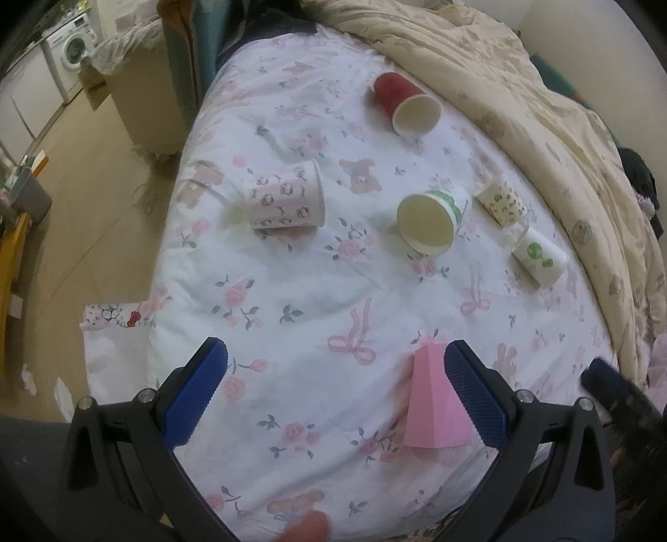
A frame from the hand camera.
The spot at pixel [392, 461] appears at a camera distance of 19cm.
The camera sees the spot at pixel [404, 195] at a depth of 32cm.
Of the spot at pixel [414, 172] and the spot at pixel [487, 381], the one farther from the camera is the spot at pixel [414, 172].
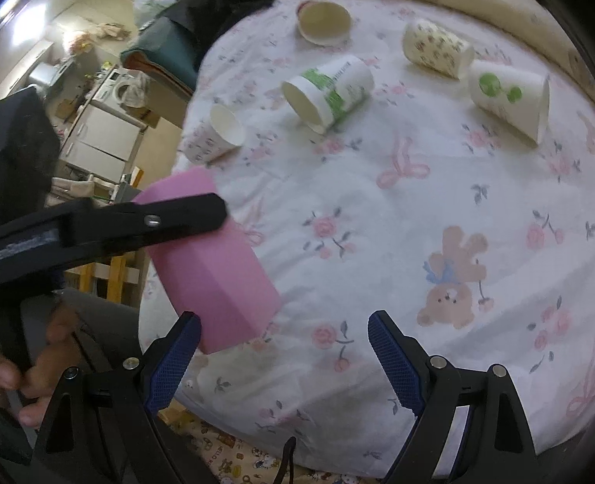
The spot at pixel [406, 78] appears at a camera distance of 21cm.
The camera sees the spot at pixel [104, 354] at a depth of 23cm.
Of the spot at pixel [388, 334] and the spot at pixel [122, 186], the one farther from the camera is the spot at pixel [122, 186].
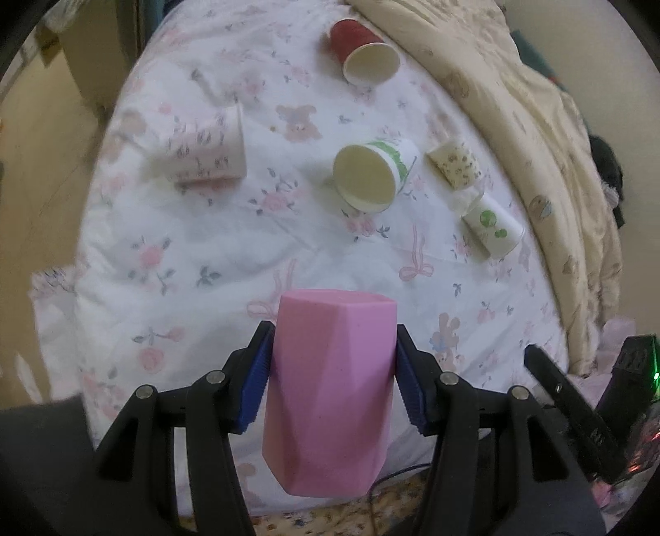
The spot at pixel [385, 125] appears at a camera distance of 31cm.
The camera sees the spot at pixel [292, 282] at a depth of 22cm.
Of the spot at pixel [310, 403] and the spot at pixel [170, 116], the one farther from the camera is the spot at pixel [170, 116].
